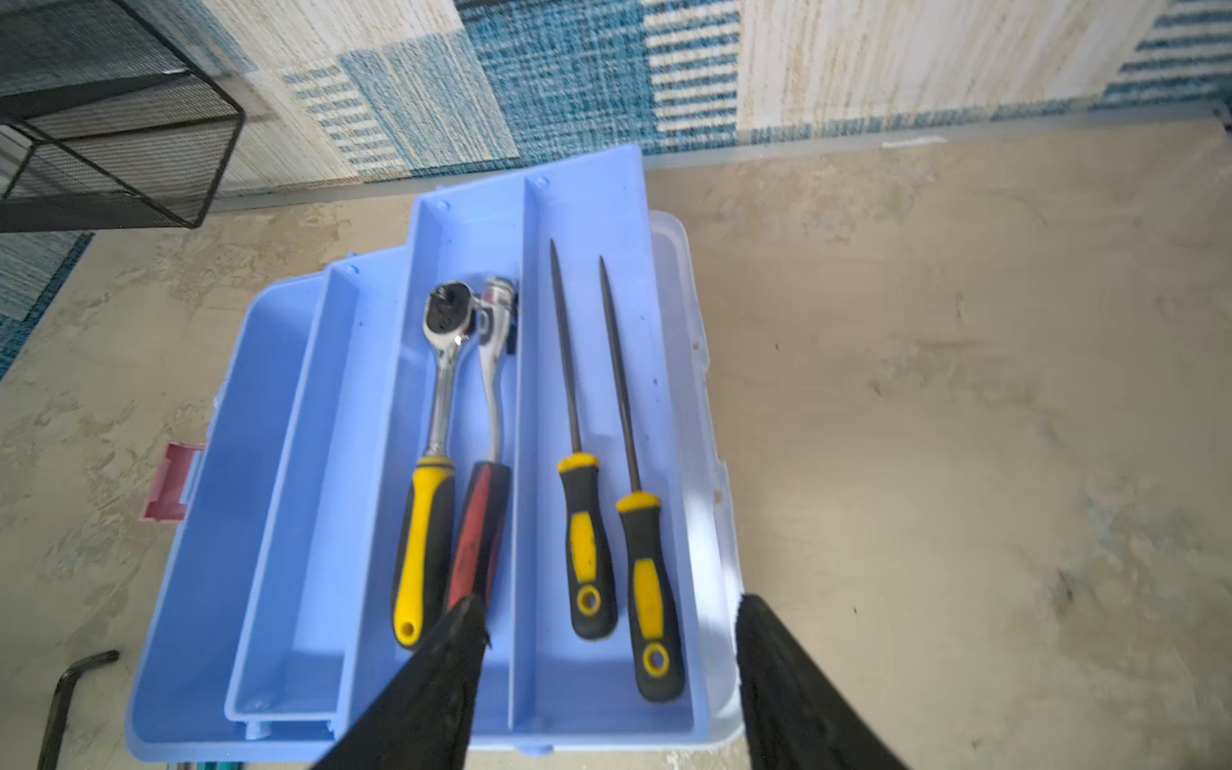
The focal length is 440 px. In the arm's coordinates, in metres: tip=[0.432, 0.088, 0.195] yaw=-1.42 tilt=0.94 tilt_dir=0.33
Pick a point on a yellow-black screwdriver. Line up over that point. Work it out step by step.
Yellow-black screwdriver: at (588, 557)
Where the gripper would land: (644, 620)
Offset right in the image: about -0.019 m
Offset up in the image: about 0.019 m
Image right, in the arm's axes = (cos(yaw), sin(yaw)) = (cos(-1.42), sin(-1.42)) = (0.150, -0.989)
Image up, in the arm's axes = (-sin(yaw), cos(yaw)) = (0.989, 0.150)
Move = offset right * image right + offset up * image up = -0.019 * (0.150, -0.989) + 0.019 * (0.989, 0.150) = (0.016, 0.022) m
New position = tip + move = (0.432, 0.088) + (0.016, 0.022) = (0.448, 0.110) m
Distance to move = sqrt(0.016^2 + 0.022^2) = 0.027 m
Lined up before moving (within 0.02 m)? 0.027 >= 0.02, so no
